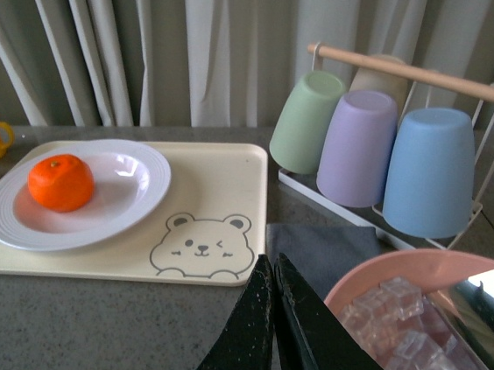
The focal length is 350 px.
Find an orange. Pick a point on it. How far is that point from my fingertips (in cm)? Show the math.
Where the fingertips would meet: at (272, 264), depth ≈ 10.0 cm
Orange: at (60, 179), depth ≈ 41.3 cm
Ahead = object depth - fingertip depth = 41.3 - 10.0 = 31.3 cm
Right of the fingertips ≈ -22.7 cm
Down from the fingertips ≈ -3.0 cm
Total distance = √(ahead² + right² + down²) = √(31.3² + (-22.7)² + (-3.0)²) = 38.8 cm
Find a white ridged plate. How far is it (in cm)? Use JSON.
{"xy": [130, 171], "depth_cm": 49.8}
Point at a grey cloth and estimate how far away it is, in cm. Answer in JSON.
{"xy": [323, 252], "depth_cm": 36.8}
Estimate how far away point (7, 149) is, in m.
0.590
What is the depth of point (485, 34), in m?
0.528
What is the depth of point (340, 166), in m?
0.351
